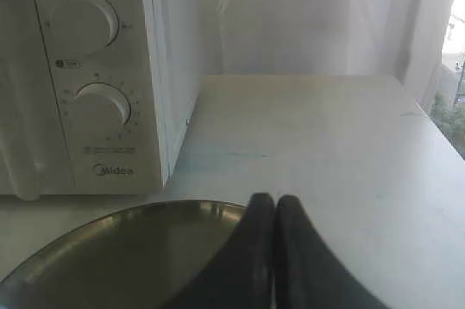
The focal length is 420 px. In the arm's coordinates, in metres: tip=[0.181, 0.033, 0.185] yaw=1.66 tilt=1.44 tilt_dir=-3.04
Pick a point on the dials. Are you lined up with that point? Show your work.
Dials: pixel (83, 21)
Spot straight below the gripper: below the image
Gap right in the image ≈ -0.146 m
Gap up in the image ≈ 0.234 m
Image right, in the arm's axes = (cos(yaw), sin(yaw)) = (cos(1.66), sin(1.66)) = (-0.089, 0.996)
Image up, in the arm's axes = (-sin(yaw), cos(yaw)) = (-0.996, -0.089)
Move = gap right × image right + gap up × image up = -0.146 × (-0.089, 0.996) + 0.234 × (-0.996, -0.089) = (-0.220, -0.166) m
Goal = tip + move = (0.181, 0.033) + (-0.220, -0.166) = (-0.039, -0.133) m
Distance to move = √((-0.220)² + (-0.166)²) = 0.276 m
Lined up (within 0.02 m)? 0.276 ≥ 0.02, so no
